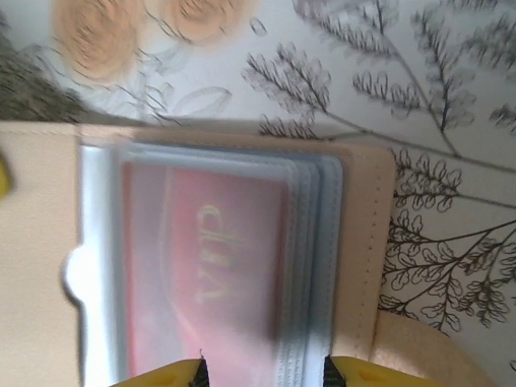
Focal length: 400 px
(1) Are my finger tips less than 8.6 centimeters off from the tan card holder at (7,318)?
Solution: no
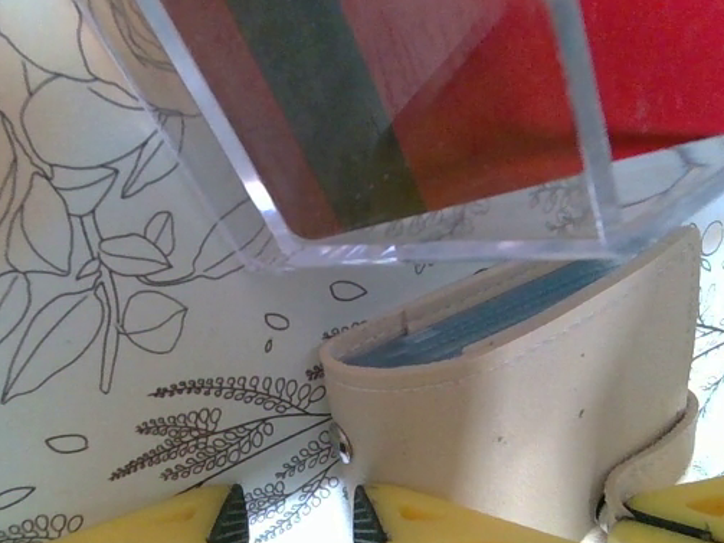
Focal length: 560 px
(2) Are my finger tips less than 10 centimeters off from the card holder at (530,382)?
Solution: yes
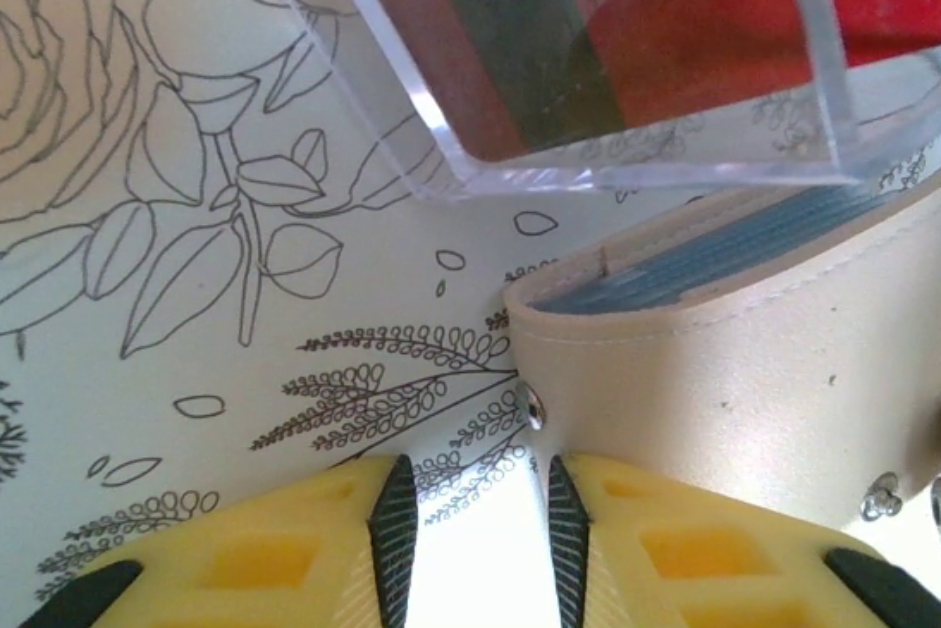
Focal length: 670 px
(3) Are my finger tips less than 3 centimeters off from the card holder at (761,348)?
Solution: no
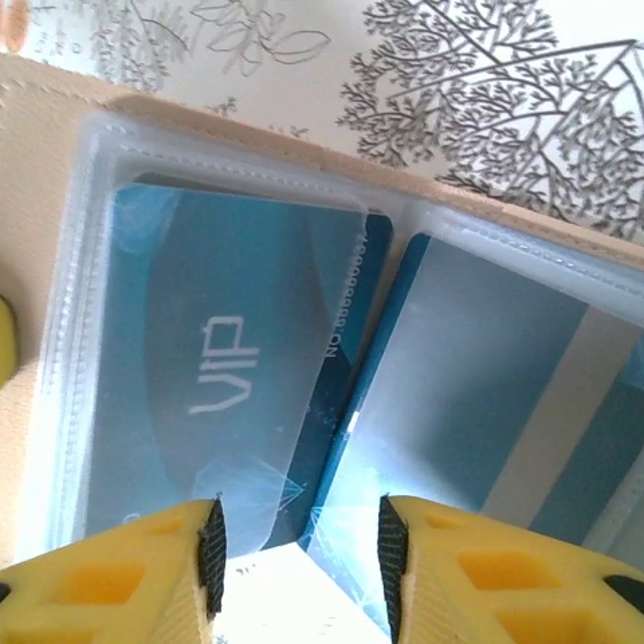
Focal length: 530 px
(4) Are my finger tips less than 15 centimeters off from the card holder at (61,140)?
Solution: yes
